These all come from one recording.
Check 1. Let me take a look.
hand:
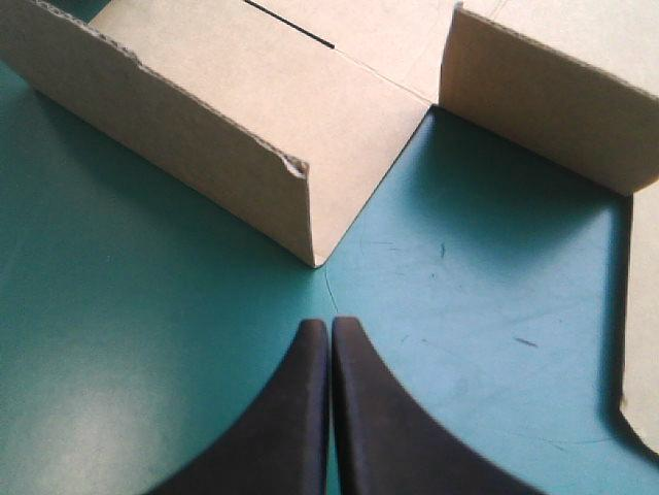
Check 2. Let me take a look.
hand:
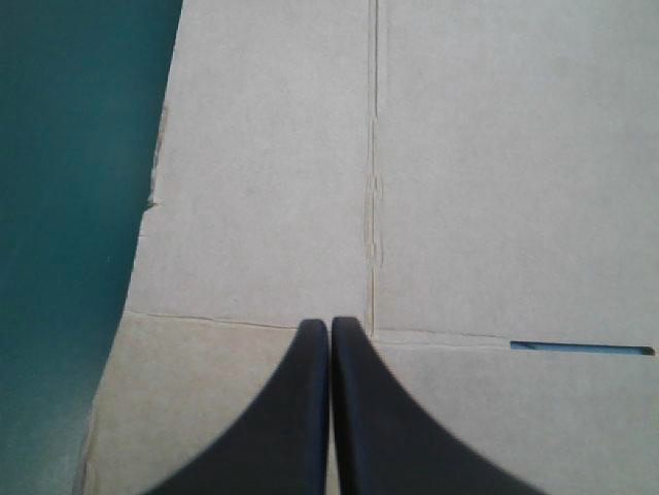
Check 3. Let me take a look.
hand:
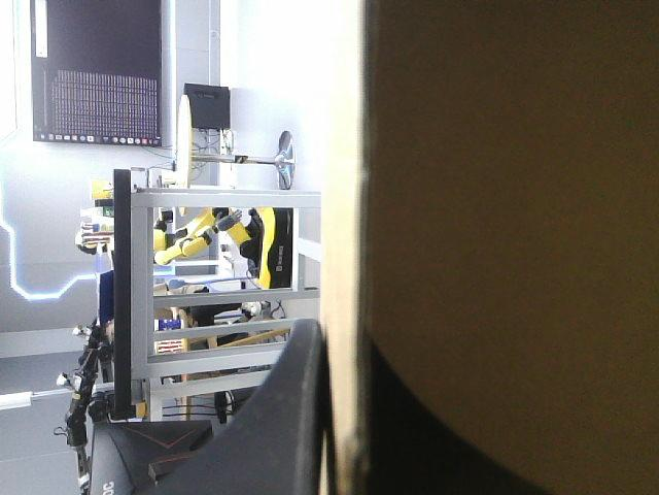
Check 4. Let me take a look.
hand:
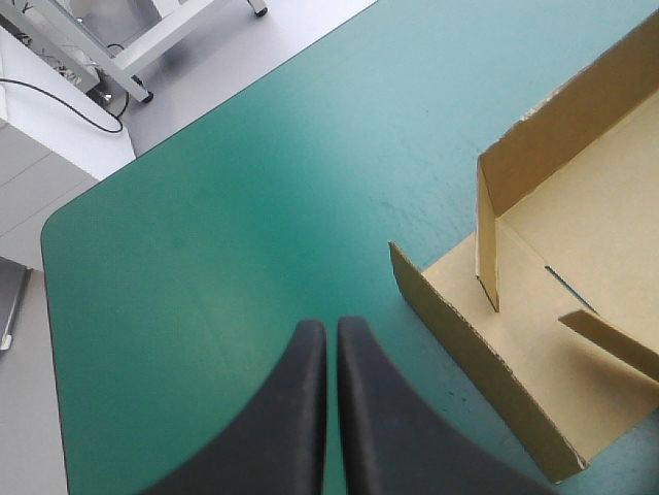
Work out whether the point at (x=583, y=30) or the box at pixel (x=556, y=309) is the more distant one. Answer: the point at (x=583, y=30)
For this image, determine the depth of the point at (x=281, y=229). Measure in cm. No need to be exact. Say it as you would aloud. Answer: fifty-three centimetres
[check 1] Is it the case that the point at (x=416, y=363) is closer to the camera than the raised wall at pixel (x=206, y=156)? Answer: no
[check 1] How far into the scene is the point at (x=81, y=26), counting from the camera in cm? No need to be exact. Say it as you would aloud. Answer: fifteen centimetres
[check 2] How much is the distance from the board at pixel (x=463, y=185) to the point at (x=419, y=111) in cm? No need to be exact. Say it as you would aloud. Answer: five centimetres
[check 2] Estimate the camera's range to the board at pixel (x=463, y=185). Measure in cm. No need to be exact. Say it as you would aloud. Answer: twenty-four centimetres
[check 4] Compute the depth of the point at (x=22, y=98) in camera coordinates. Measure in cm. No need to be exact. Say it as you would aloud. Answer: one hundred thirty-nine centimetres
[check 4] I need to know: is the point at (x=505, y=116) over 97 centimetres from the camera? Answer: no
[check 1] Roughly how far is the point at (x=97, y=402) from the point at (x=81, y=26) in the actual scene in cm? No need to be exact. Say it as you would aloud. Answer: fourteen centimetres
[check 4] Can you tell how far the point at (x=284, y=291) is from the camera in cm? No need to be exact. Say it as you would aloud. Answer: fifty centimetres
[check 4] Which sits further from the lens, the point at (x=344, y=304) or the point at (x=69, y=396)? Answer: the point at (x=69, y=396)
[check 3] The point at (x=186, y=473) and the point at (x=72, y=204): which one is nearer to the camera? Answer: the point at (x=186, y=473)
